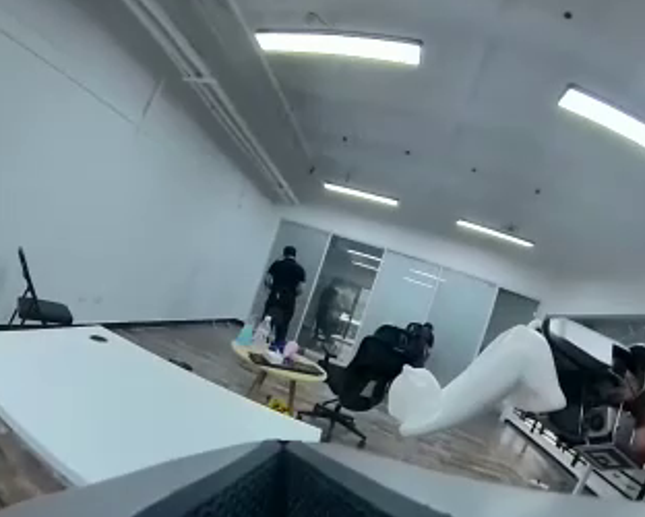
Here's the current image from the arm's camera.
Operator: what depth is pixel (x=490, y=149) at
Give it in cm. Tell me briefly.
Robot: Approximately 414 centimeters.
Operator: what depth is pixel (x=149, y=189) at
Give it in cm. Tell me briefly.
Robot: Approximately 316 centimeters.
Operator: what depth is pixel (x=40, y=145) at
Give it in cm. Tell me briefly.
Robot: Approximately 184 centimeters.
Operator: what depth is pixel (x=472, y=290) at
Give it in cm. Tell me briefly.
Robot: Approximately 551 centimeters.
Operator: what depth is pixel (x=87, y=365) at
Give it in cm. Tell me briefly.
Robot: Approximately 70 centimeters.
Operator: what depth is pixel (x=273, y=110) at
Give it in cm. Tell me briefly.
Robot: Approximately 456 centimeters.
Operator: Depth reading at pixel (x=222, y=216) in cm? Tell me briefly.
Robot: Pixel (x=222, y=216) sits about 474 centimeters away.
Operator: Distance, pixel (x=40, y=145) to pixel (x=87, y=365) in cm? Tell me briefly.
Robot: It comes to 227 centimeters.
